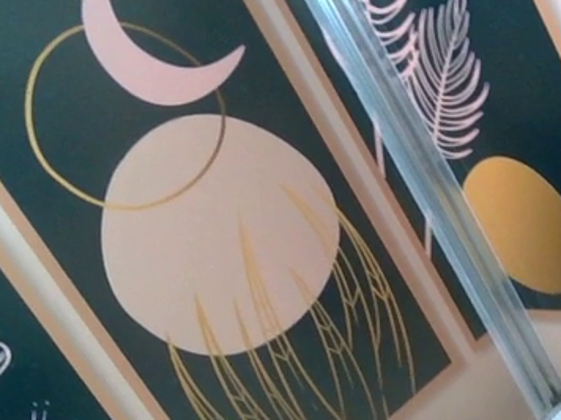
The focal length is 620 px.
camera to point 262,208 distance pls -> 68.7 cm
What distance separates point 341,357 from the camera? -> 69.9 cm
Give me the depth of point 267,381. -> 66.7 cm
